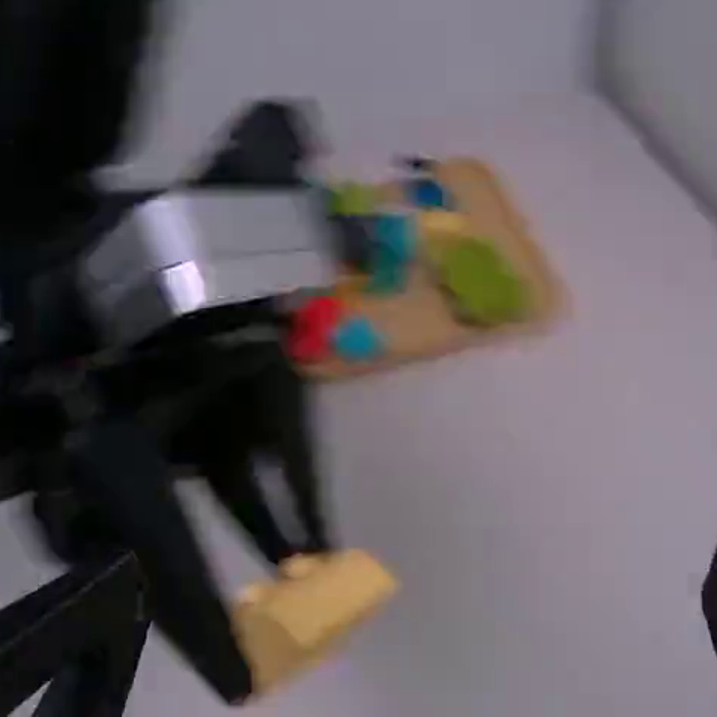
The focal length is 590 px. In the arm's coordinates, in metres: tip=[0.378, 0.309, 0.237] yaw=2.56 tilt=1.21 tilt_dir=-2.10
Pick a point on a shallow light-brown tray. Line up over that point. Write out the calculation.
Shallow light-brown tray: at (417, 322)
Spot straight below the gripper: below the picture
Gap right in the picture: about -0.043 m
Gap up in the picture: about 0.346 m
Picture right, in the arm's axes = (cos(yaw), sin(yaw)) = (cos(2.56), sin(2.56)) = (-0.836, 0.549)
Picture up, in the arm's axes = (-sin(yaw), cos(yaw)) = (-0.549, -0.836)
Move = gap right * picture right + gap up * picture up = -0.043 * (-0.836, 0.549) + 0.346 * (-0.549, -0.836) = (-0.154, -0.313) m
Goal = tip + move = (0.378, 0.309) + (-0.154, -0.313) = (0.224, -0.004) m
Length of the move = sqrt((-0.154)^2 + (-0.313)^2) = 0.349 m
Lined up already (within 0.02 m)? 0.349 >= 0.02, so no
